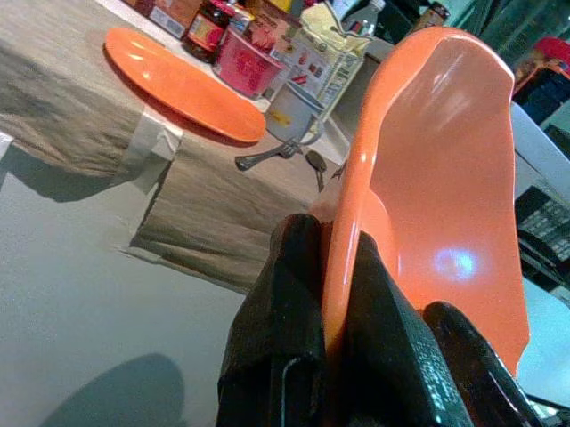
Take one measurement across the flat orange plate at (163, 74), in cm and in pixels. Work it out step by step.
Actual span: about 21.3 cm
Opposite edges: (106, 39), (260, 136)
Apparent span = sqrt((260 - 106)^2 + (136 - 39)^2) = 182 px
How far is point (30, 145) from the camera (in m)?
0.355
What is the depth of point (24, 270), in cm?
46.9
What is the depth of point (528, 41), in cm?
72.8
